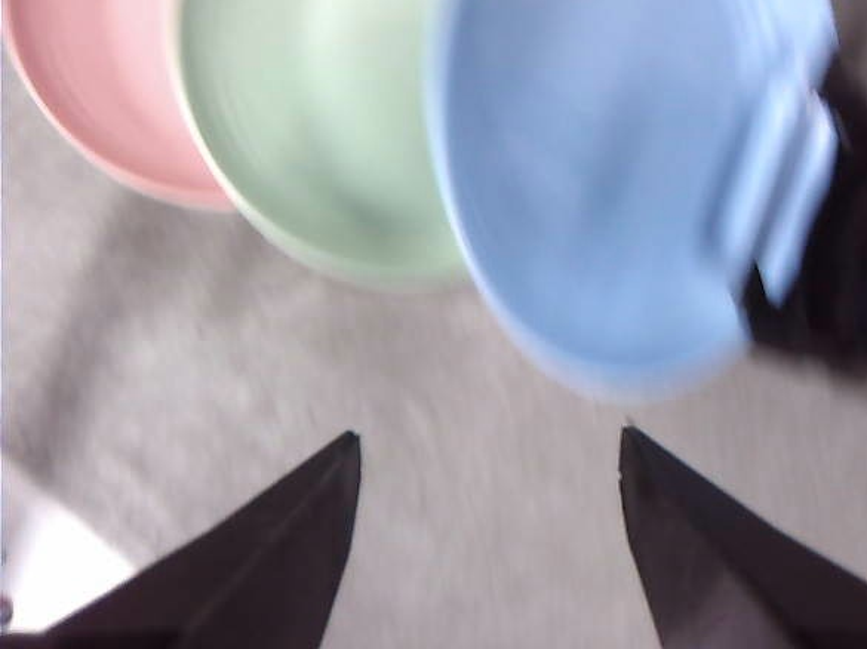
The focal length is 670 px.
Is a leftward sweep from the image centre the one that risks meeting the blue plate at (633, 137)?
no
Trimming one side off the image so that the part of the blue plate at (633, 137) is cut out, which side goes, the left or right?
right
